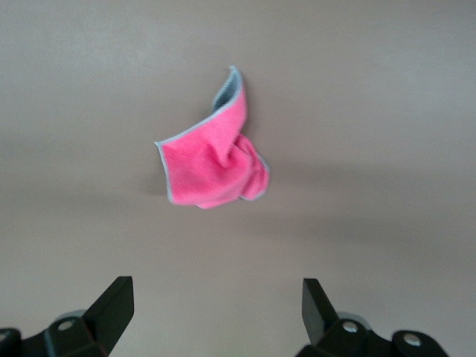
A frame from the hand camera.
How far are you from the towel at (213,166)? Measure from the fingertips. [centimetres]
About 25.7 centimeters straight-line.
